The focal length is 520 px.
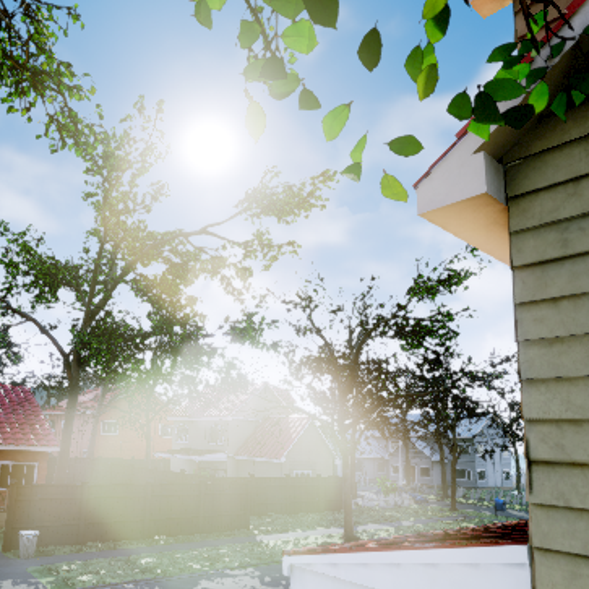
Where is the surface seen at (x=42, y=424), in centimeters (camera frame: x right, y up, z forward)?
(-1375, -711, 2602)

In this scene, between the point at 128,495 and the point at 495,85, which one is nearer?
the point at 495,85

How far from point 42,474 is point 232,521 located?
33.1 feet

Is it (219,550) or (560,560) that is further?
(219,550)

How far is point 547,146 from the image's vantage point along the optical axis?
3784 millimetres

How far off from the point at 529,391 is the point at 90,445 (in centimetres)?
4914

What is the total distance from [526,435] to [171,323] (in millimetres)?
28988

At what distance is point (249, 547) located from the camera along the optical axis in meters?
21.9

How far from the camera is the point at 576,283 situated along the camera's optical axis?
3.47 metres

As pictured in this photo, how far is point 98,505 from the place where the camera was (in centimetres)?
2030

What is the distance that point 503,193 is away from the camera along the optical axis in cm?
392

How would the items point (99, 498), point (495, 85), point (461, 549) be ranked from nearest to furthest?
point (495, 85)
point (461, 549)
point (99, 498)

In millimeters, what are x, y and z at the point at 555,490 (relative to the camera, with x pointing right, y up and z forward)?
(1500, -1178, 3260)

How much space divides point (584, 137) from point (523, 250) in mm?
768

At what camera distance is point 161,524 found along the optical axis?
2234 cm

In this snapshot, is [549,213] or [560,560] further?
[549,213]

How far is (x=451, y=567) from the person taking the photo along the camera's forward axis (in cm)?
354

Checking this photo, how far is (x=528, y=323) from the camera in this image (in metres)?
3.60

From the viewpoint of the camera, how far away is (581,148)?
12.0 ft

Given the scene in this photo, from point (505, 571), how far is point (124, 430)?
174ft

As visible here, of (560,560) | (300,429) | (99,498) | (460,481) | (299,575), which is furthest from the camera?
(460,481)

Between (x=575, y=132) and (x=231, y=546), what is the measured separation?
2255 cm

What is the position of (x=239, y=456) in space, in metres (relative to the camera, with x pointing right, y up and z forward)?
(-4.68, -13.16, 40.59)
